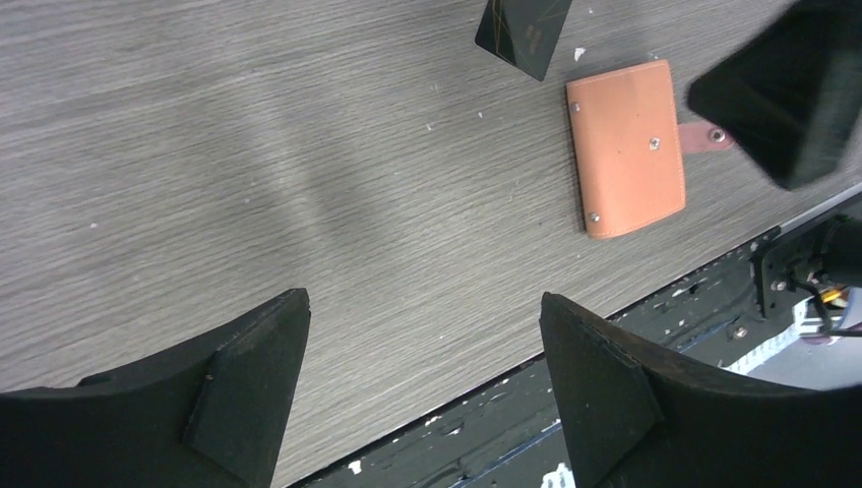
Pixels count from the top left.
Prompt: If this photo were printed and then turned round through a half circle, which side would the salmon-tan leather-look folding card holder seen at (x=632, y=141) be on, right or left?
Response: Left

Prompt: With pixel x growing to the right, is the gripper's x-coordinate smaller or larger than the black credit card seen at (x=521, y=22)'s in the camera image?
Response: Smaller

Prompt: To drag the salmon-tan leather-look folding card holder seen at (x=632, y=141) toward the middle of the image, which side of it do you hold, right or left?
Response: Left

